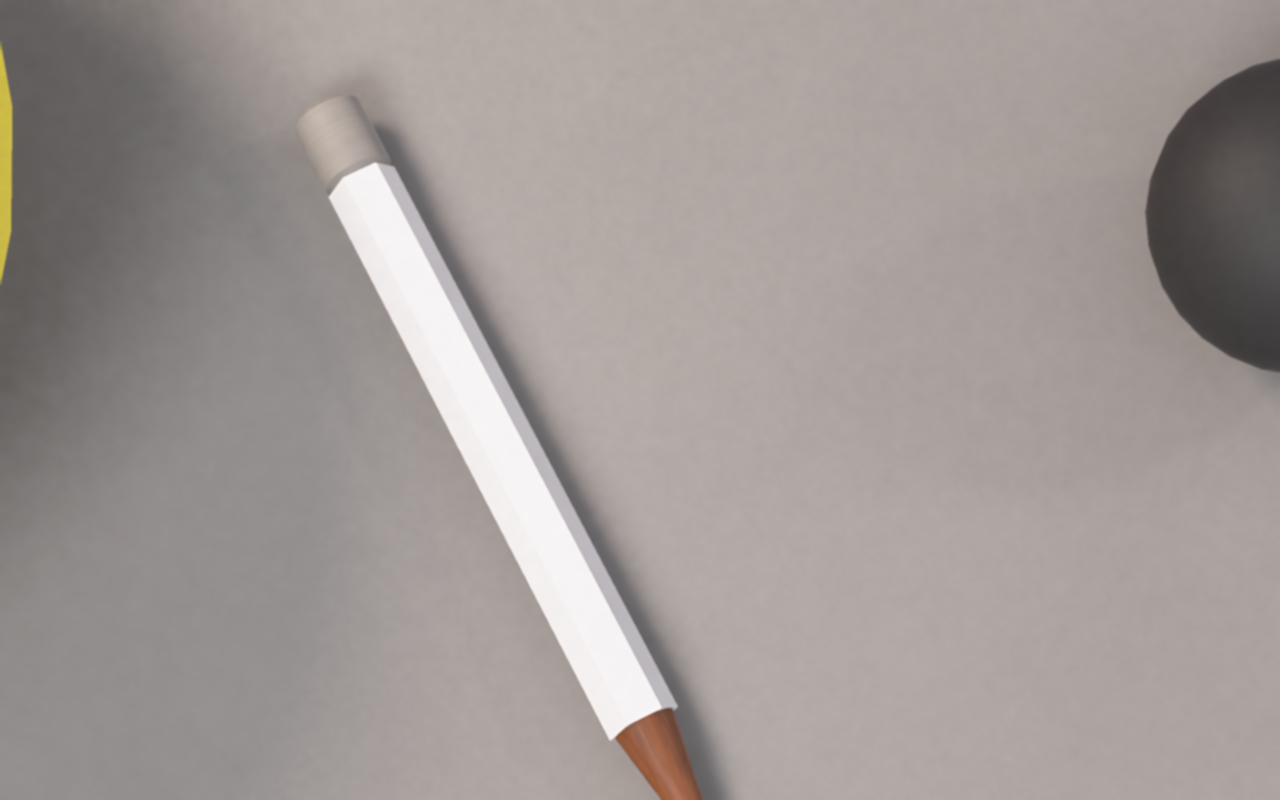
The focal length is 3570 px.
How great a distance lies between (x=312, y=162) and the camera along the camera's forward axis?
0.497 m

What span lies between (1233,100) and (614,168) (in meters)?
0.089

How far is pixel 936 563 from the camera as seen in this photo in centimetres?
48.6

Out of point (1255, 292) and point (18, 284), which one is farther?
point (18, 284)

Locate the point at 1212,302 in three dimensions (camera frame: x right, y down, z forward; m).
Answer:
(0.075, -0.013, 0.469)

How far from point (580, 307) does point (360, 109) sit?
0.136 feet

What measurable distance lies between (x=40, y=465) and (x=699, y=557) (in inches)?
3.60

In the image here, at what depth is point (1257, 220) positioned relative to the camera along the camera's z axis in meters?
0.460

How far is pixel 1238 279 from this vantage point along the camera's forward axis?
464mm

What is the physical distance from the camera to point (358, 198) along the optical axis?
1.614ft

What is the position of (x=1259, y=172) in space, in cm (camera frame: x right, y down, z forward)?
(8.0, -2.9, 46.1)

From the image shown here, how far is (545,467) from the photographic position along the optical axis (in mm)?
483

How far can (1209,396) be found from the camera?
1.620 feet

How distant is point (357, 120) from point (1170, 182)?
4.43 inches

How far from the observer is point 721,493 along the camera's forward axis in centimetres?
48.9

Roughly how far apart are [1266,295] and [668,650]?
0.093m

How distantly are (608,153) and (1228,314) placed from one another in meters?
0.092

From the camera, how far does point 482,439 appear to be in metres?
0.481

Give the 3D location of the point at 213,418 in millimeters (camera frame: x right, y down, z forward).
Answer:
(-59, 3, 492)

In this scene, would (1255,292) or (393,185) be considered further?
(393,185)
